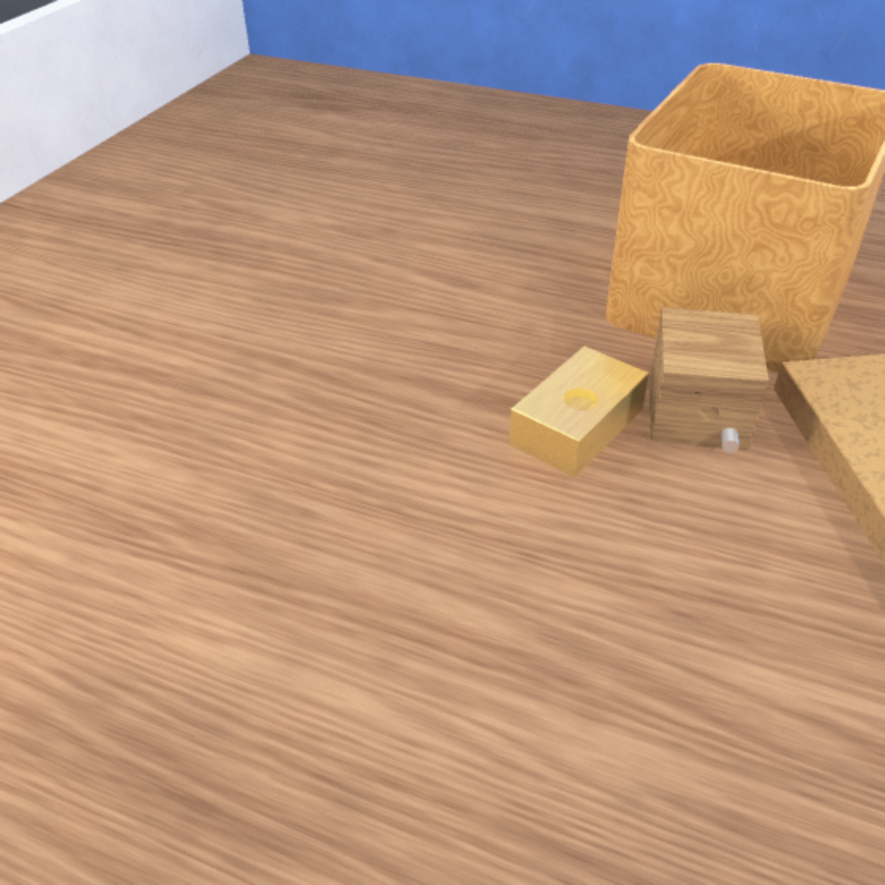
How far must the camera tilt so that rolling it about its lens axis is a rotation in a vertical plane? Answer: 41 degrees.
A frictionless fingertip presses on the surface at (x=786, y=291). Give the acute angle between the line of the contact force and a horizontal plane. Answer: 0 degrees.
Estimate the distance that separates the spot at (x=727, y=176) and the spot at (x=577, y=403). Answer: 173 millimetres.
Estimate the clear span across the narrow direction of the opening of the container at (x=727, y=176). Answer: 147 millimetres.
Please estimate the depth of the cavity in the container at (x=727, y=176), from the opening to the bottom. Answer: 137 millimetres.
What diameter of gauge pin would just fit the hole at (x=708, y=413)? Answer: 12 millimetres.
